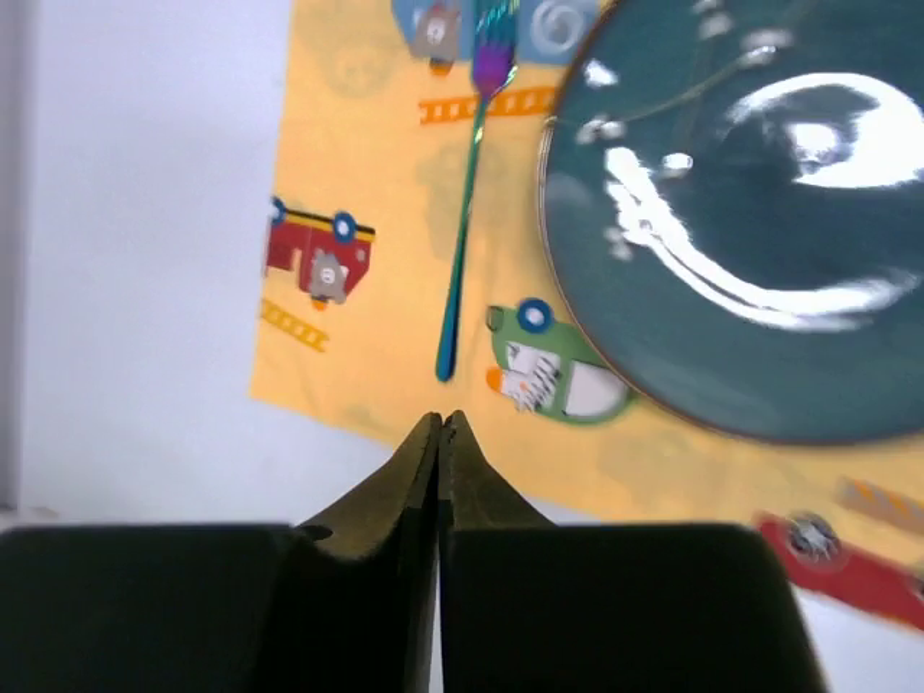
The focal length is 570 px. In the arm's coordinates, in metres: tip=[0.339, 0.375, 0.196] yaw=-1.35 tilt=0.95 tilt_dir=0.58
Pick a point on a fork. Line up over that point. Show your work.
Fork: pixel (495, 29)
Spot straight below the gripper: (586, 385)
Offset right in the image ~ -0.040 m
Offset up in the image ~ 0.178 m
Image right, in the arm's axes = (cos(yaw), sin(yaw)) = (cos(-1.35), sin(-1.35)) = (0.219, -0.976)
Image up, in the arm's axes = (-sin(yaw), cos(yaw)) = (0.976, 0.219)
Move = offset right * image right + offset up * image up = -0.040 * (0.219, -0.976) + 0.178 * (0.976, 0.219) = (0.165, 0.078) m
Target = tip + move = (0.339, 0.375) + (0.165, 0.078) = (0.504, 0.453) m
Distance to move = sqrt(0.165**2 + 0.078**2) = 0.183 m
Lined up before the move (within 0.02 m)? 0.183 >= 0.02, so no
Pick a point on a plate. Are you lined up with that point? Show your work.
Plate: pixel (732, 152)
Spot straight below the gripper: (586, 385)
Offset right in the image ~ 0.067 m
Offset up in the image ~ 0.102 m
Image right, in the arm's axes = (cos(yaw), sin(yaw)) = (cos(-1.35), sin(-1.35)) = (0.219, -0.976)
Image up, in the arm's axes = (-sin(yaw), cos(yaw)) = (0.976, 0.219)
Move = offset right * image right + offset up * image up = 0.067 * (0.219, -0.976) + 0.102 * (0.976, 0.219) = (0.114, -0.043) m
Target = tip + move = (0.339, 0.375) + (0.114, -0.043) = (0.453, 0.332) m
Distance to move = sqrt(0.114**2 + (-0.043)**2) = 0.122 m
Lined up (within 0.02 m)? 0.122 >= 0.02, so no
